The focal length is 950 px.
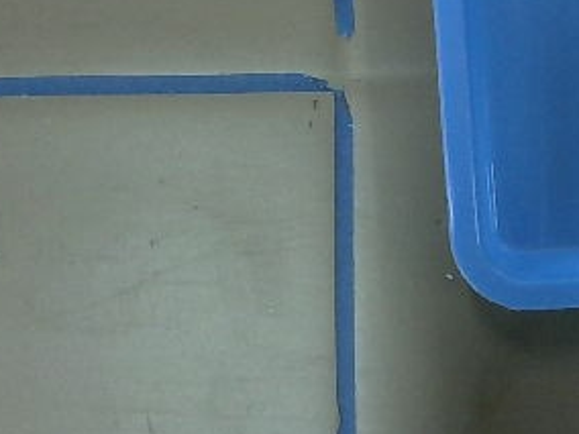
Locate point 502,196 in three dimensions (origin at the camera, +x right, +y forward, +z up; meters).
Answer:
(0.109, 0.479, 0.010)

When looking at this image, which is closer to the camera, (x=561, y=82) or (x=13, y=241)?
(x=561, y=82)

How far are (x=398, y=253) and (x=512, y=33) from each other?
128mm

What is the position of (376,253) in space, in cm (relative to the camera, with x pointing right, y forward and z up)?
(4.5, 49.2, -1.9)

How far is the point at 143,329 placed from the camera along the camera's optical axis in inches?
20.22

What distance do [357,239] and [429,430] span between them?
0.106 metres

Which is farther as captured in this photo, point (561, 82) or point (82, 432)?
point (82, 432)

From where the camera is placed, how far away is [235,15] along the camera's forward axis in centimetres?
48.8

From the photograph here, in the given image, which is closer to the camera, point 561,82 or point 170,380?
point 561,82

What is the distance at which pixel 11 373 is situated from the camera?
52.6 centimetres

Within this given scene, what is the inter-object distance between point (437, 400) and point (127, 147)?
8.22 inches

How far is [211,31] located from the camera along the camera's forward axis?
0.491 meters

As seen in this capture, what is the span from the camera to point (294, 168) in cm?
49.3

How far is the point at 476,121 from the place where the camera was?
0.460 metres

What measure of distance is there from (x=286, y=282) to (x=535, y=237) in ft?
0.430

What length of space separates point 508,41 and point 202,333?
220 mm

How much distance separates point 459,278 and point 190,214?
14.4 centimetres

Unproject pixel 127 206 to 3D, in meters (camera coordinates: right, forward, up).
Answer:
(-0.085, 0.508, 0.006)

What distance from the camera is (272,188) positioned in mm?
496

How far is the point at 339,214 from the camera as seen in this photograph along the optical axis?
0.492 metres

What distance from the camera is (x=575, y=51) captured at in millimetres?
465
